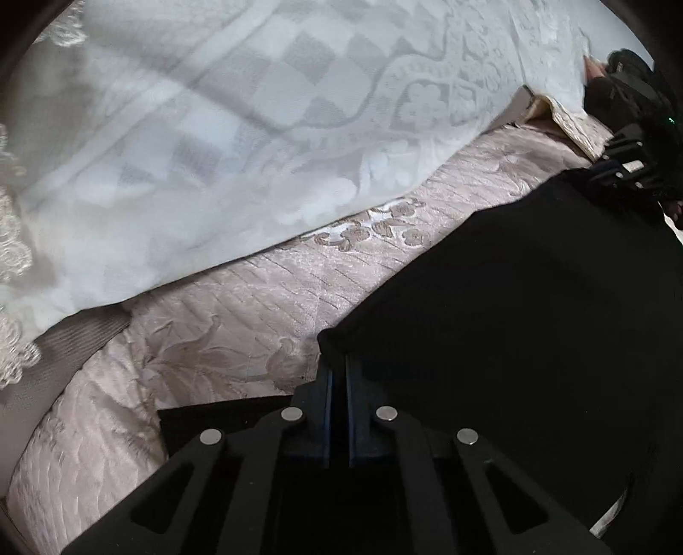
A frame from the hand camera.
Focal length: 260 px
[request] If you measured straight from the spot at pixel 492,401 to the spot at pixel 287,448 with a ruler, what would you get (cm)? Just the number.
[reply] 8.9
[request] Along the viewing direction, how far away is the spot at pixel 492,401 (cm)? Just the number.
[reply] 9.6
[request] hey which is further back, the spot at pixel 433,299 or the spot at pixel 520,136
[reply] spot at pixel 520,136
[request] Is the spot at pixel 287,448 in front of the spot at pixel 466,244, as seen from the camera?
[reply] yep
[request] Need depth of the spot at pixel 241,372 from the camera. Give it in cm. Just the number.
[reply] 12.3
